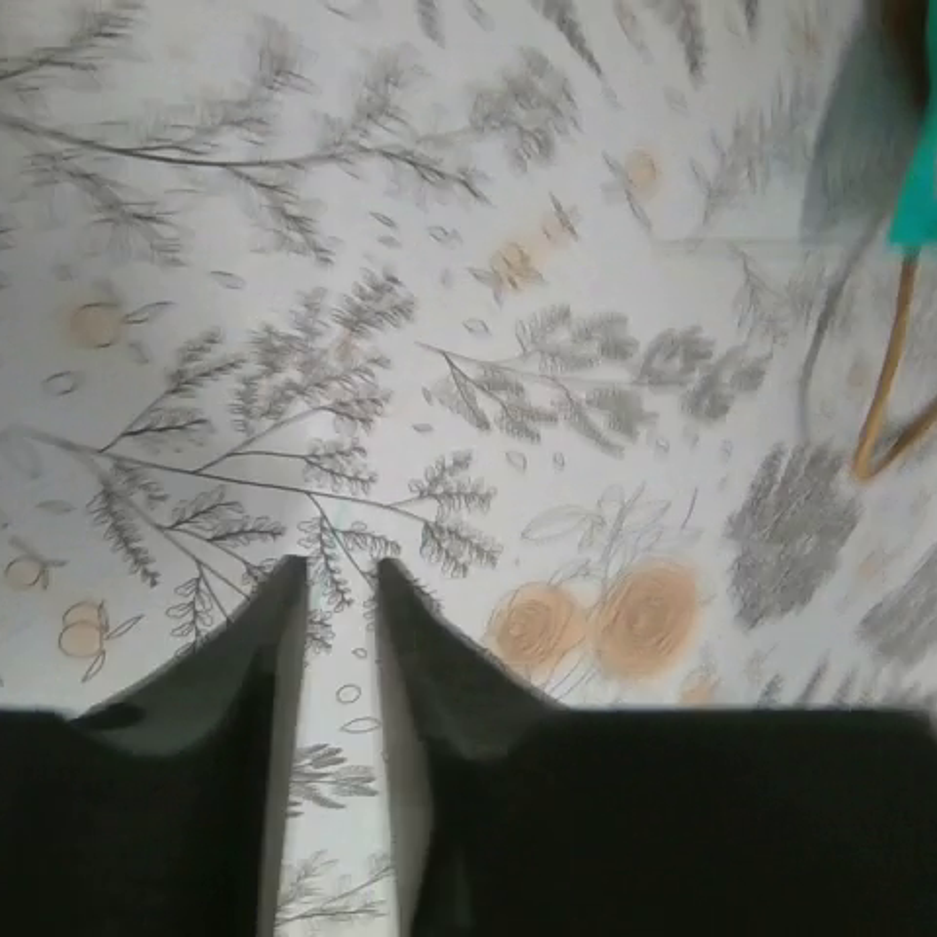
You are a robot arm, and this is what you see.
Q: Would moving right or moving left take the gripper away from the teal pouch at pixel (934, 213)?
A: Left
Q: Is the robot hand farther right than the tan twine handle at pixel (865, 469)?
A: No
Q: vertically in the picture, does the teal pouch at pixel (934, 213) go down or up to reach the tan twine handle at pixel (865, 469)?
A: Down
